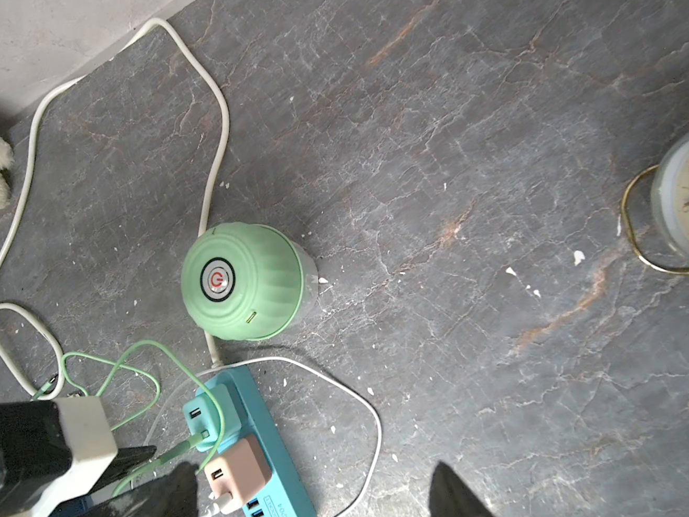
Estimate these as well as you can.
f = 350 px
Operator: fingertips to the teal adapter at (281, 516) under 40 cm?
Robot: yes
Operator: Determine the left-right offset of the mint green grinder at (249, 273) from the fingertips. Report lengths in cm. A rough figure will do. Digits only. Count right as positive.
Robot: -5
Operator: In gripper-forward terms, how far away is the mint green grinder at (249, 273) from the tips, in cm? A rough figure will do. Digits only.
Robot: 15
